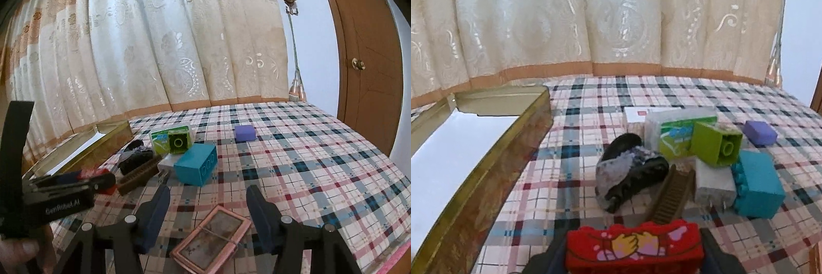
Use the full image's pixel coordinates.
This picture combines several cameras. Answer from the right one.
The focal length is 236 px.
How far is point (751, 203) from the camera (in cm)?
18.5
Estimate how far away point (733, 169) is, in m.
0.213
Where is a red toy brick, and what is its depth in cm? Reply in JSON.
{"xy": [634, 253], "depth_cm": 10.0}
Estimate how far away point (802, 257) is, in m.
0.157
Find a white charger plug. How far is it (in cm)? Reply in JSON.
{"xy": [713, 185], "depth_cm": 19.5}
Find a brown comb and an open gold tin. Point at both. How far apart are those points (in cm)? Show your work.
Brown comb: pixel (671, 194), depth: about 19.3 cm
Open gold tin: pixel (448, 179), depth: about 20.1 cm
Difference in the image plane: about 23.7 cm
Depth difference = 20.1 - 19.3 = 0.8 cm
Distance = sqrt(difference in the image plane^2 + depth difference^2) = sqrt(23.7^2 + 0.8^2) = 23.7 cm
